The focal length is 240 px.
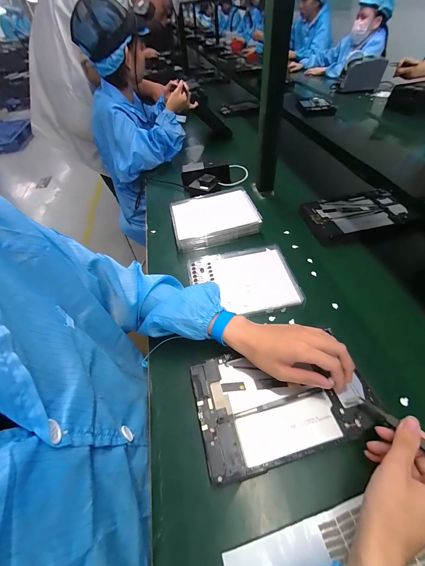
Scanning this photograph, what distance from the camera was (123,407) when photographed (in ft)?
0.981

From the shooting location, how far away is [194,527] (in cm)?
28.4

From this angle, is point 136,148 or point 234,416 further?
point 136,148

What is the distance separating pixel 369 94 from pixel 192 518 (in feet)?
6.249

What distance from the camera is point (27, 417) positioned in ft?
0.559

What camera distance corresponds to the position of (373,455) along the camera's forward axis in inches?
11.16

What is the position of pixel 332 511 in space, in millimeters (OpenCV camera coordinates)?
(138, 263, 273)

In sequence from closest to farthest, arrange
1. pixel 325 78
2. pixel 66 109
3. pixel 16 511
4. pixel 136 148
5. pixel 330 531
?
pixel 16 511 → pixel 330 531 → pixel 136 148 → pixel 66 109 → pixel 325 78

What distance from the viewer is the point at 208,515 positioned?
29.1 cm

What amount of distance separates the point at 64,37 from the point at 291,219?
1222 mm

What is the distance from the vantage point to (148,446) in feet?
1.100

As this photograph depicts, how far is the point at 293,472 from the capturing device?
0.308 m

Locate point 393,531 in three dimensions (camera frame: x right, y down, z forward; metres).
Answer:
(0.162, 0.223, 0.213)

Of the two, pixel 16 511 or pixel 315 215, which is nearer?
pixel 16 511

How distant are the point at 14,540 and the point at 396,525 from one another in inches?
11.80

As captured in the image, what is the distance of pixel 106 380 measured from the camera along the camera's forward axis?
0.932 ft

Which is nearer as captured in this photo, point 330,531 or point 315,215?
point 330,531

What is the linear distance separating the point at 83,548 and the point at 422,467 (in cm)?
33.4

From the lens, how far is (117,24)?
0.764m

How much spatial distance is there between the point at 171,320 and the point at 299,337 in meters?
0.184

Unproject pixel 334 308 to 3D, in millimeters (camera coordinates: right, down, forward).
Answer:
(234, 49, 454)

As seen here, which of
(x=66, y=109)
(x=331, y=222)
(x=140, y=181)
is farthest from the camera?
(x=66, y=109)

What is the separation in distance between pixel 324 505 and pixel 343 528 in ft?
0.077
